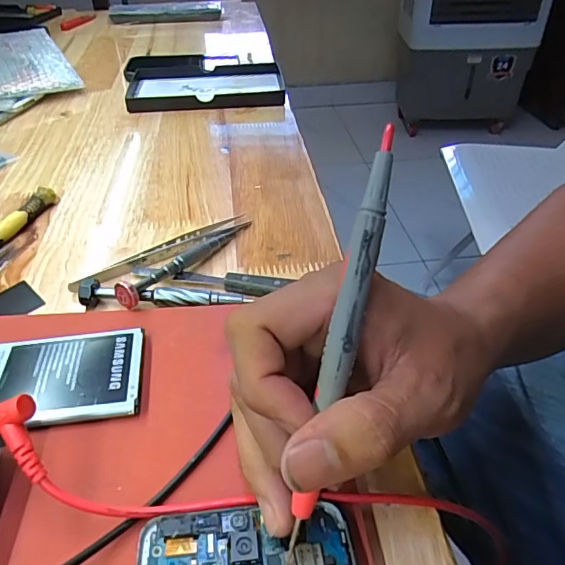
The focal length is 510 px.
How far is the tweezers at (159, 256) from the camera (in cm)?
34.4
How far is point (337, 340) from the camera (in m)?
0.173
